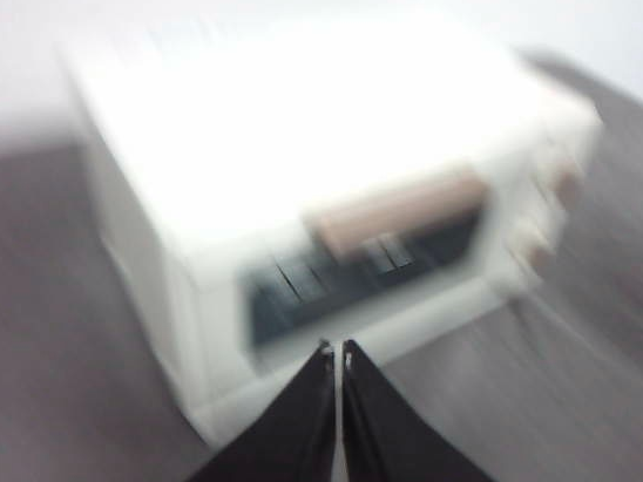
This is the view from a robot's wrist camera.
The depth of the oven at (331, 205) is 32.1 cm.
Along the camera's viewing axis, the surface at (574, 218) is 68.1 cm out.
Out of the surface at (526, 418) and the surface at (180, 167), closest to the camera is the surface at (180, 167).
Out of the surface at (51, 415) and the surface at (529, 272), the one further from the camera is the surface at (529, 272).
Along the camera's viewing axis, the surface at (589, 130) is 43.0 cm out.
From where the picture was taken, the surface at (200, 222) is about 28.9 cm away.
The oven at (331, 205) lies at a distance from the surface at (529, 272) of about 29.2 cm.
